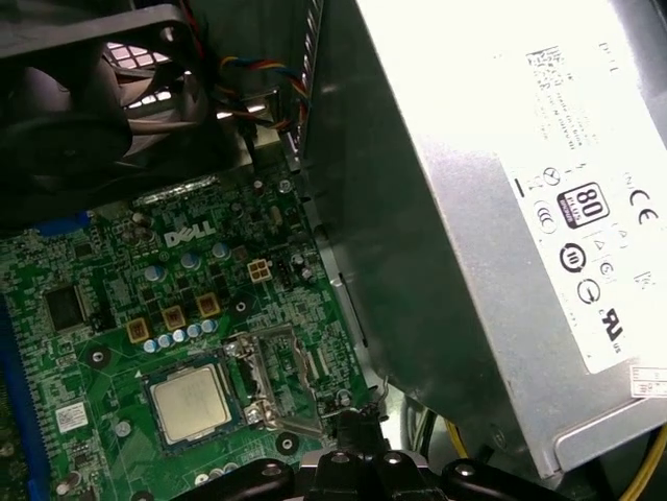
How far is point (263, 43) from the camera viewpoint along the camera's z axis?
0.156 meters

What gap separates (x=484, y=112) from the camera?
9.7 centimetres

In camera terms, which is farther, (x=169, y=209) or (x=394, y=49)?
(x=169, y=209)

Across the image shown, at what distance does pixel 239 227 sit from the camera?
0.227 meters

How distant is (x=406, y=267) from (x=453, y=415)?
0.049 m

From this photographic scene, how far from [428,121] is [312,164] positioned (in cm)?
12.4

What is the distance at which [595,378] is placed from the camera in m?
0.090

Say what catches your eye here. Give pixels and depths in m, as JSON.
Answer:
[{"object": "power supply", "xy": [500, 208], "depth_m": 0.094}]

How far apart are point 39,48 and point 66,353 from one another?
0.169 metres

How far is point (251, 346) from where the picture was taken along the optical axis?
0.711ft

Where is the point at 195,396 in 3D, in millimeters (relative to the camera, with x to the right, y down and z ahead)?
(-68, 70, 206)

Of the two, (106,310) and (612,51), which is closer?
(612,51)

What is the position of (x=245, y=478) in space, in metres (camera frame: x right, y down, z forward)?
(-0.020, 0.051, 0.094)

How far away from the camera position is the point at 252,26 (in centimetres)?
14.7

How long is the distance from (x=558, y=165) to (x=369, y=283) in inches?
3.85

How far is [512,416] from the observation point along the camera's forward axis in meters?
0.089

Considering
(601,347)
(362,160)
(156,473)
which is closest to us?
(601,347)

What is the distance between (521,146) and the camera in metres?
0.097
